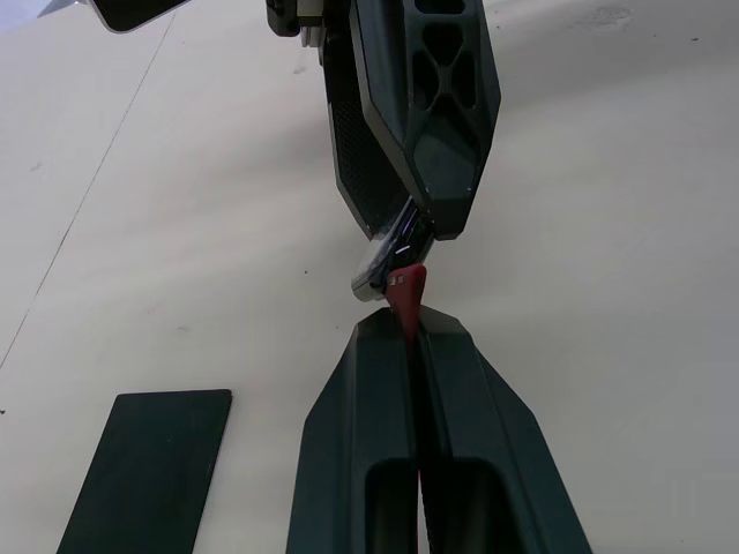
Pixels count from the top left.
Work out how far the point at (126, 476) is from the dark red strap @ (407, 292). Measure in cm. 14.2 cm
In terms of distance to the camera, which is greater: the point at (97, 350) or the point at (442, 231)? The point at (97, 350)
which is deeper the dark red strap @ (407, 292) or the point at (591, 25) The point at (591, 25)
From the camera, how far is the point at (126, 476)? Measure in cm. 16.6 cm
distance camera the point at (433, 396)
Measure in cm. 6.6 cm
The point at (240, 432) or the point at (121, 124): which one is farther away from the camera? The point at (121, 124)
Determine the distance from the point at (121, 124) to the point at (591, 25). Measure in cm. 34.4 cm
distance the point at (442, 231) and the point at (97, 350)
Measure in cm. 19.4 cm
